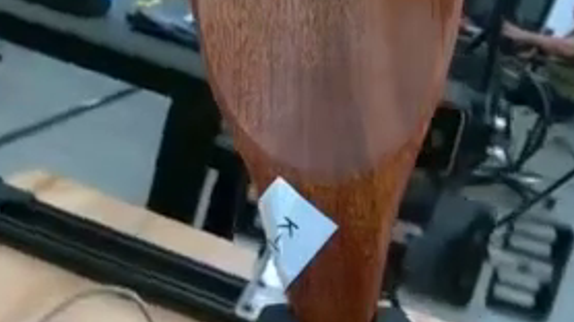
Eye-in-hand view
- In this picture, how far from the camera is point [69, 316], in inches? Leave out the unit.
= 21.4
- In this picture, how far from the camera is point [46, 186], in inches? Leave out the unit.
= 29.4
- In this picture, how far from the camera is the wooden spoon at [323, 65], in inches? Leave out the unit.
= 4.0
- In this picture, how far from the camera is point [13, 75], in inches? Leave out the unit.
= 153.9
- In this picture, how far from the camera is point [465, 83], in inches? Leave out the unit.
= 15.1
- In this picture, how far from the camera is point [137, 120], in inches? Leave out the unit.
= 150.3
